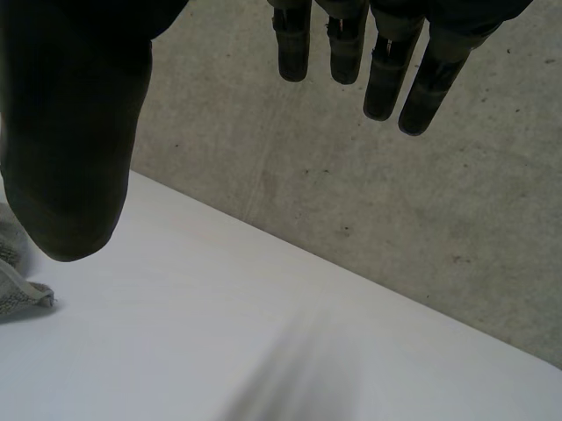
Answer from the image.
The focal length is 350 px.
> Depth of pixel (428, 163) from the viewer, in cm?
approximately 60.4cm
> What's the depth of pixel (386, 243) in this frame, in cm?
approximately 65.7cm
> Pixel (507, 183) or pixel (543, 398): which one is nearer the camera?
pixel (543, 398)
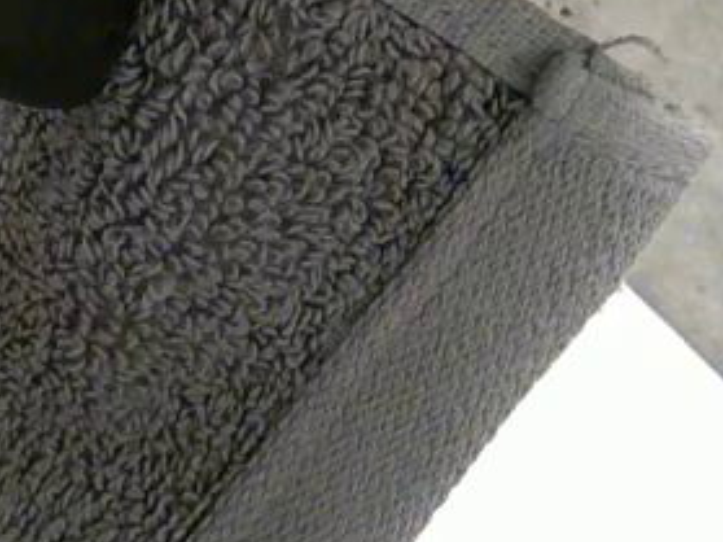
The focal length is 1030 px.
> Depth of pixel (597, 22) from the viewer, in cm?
approximately 53.1cm
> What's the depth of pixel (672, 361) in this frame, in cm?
approximately 51.4cm
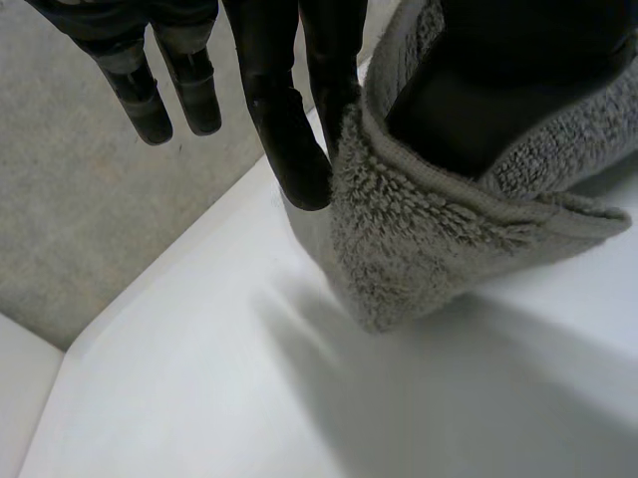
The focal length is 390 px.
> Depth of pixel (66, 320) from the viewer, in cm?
approximately 62.0cm
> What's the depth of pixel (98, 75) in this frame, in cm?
approximately 56.6cm
